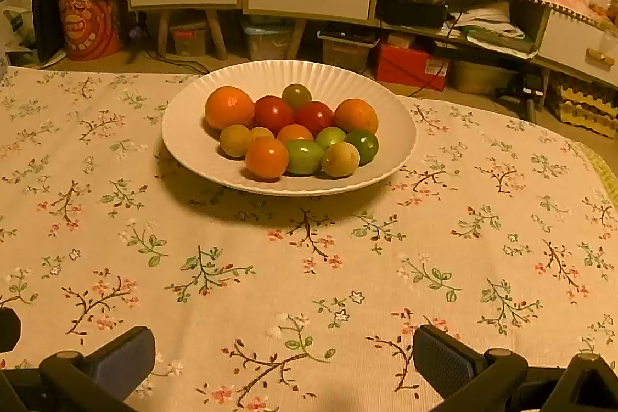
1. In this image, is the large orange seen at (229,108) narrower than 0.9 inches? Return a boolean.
False
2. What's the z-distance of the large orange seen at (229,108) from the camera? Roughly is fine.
12 inches
